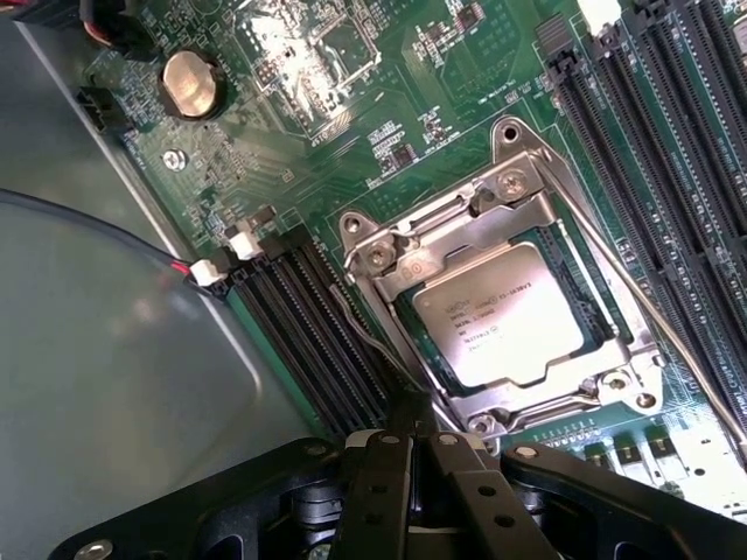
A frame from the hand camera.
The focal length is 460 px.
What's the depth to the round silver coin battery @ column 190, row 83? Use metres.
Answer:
It's about 0.149 m away.
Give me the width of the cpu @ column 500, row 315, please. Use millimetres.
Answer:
That'd be about 43 mm.
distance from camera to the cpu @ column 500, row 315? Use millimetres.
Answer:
143 mm, roughly.
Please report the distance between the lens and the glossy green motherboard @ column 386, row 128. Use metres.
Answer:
It's about 0.141 m away.
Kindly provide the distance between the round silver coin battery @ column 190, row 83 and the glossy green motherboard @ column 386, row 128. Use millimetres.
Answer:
67 mm
